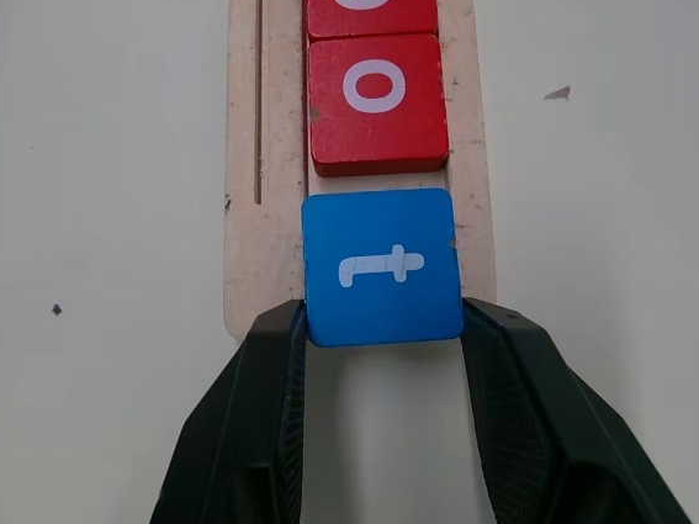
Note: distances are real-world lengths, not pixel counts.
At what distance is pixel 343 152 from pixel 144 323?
2.43 inches

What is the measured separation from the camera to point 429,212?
0.09 metres

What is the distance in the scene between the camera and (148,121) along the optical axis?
0.407ft

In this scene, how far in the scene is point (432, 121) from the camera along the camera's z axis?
0.346ft

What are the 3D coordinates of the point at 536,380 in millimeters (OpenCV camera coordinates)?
(26, 16, 68)

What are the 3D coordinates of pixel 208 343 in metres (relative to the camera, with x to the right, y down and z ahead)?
(-0.033, 0.019, 0.112)

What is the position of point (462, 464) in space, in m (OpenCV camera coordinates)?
(0.025, 0.044, 0.106)

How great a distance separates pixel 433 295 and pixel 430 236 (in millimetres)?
11

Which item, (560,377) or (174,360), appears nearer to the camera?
(560,377)

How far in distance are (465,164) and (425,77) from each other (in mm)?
21

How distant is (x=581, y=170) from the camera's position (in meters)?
0.12

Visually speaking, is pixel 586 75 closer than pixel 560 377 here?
No

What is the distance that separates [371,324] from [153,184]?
6.9 centimetres

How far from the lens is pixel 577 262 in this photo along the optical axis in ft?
0.38

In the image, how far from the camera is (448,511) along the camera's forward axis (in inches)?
4.10

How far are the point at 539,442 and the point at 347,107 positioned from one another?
0.07m

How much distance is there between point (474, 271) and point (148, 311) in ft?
0.25

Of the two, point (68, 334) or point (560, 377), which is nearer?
point (560, 377)

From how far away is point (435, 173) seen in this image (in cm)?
11.1

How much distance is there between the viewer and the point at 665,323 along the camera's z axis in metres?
0.11

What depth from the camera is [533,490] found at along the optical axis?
0.213 ft
